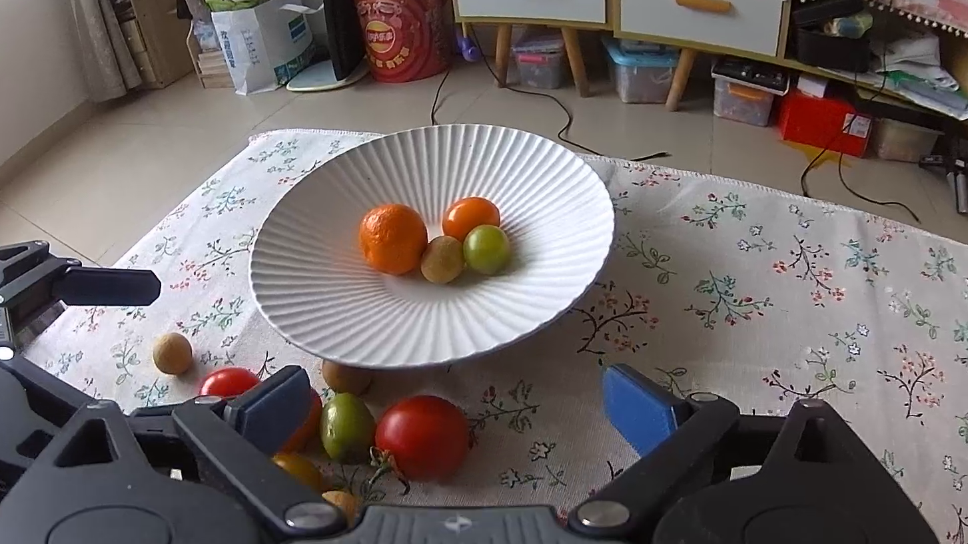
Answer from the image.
Any idea how wide the red tomato at <425, 429> is (centimetres)? roughly 4 centimetres
Which of the white ribbed plate at <336, 309> and the red tomato at <425, 429> is at the front, depth-wise? the red tomato
